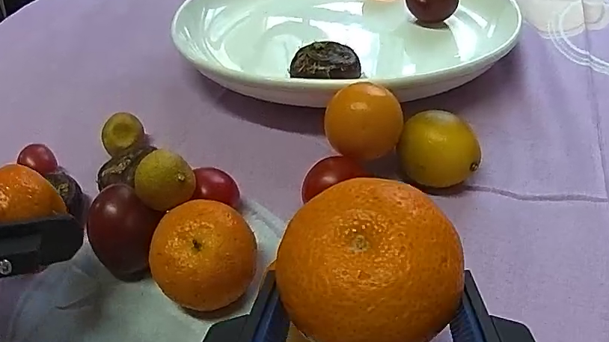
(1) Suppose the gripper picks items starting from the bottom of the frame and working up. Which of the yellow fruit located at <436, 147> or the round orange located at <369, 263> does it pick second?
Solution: The yellow fruit
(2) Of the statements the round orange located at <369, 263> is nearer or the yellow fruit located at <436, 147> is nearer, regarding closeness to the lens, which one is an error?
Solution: The yellow fruit is nearer
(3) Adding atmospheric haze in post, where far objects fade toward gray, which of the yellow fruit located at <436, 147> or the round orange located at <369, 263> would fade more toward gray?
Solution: The yellow fruit
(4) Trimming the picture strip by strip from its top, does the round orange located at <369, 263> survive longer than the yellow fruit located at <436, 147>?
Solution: Yes
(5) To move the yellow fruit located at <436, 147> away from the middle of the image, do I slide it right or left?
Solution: Right
